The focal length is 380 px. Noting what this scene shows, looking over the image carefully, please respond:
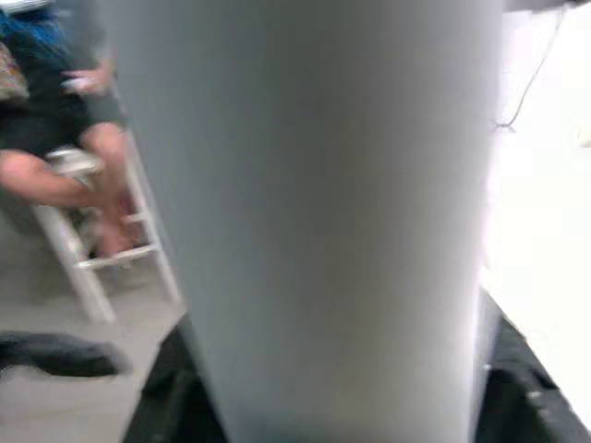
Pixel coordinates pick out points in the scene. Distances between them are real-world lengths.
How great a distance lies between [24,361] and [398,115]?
0.739 ft

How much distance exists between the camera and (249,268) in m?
0.05

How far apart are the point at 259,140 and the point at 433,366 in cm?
4.6

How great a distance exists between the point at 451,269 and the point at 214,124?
1.52 inches

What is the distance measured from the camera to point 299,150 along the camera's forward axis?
0.05 meters

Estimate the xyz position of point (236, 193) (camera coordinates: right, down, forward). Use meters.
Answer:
(-0.008, -0.003, 0.049)

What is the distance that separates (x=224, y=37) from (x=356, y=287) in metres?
0.04

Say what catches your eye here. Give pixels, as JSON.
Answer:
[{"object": "white stool", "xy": [76, 163]}]

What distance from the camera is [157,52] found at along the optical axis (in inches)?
1.78

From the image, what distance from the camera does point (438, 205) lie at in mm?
50

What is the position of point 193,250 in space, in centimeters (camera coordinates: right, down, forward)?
(-1.5, 0.5, 5.6)

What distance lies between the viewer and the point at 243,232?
51 mm

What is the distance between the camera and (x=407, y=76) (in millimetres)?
44

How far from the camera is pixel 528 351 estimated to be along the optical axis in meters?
0.07

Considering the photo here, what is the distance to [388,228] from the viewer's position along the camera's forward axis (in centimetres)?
5.0
